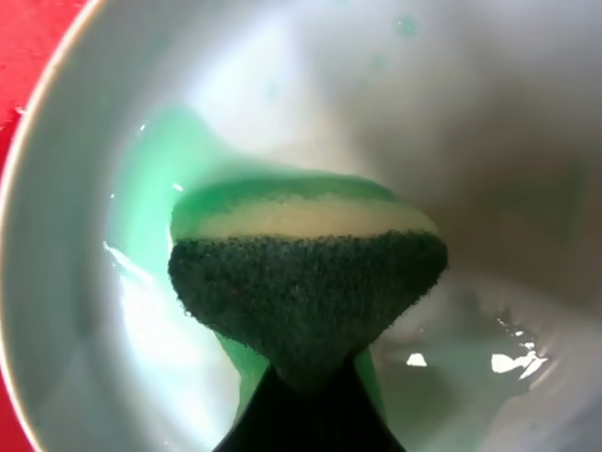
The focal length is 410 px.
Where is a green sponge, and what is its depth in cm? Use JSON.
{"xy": [306, 256], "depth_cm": 7.8}
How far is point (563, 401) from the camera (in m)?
0.120
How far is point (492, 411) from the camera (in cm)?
11.9
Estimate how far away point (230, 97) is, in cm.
8.1
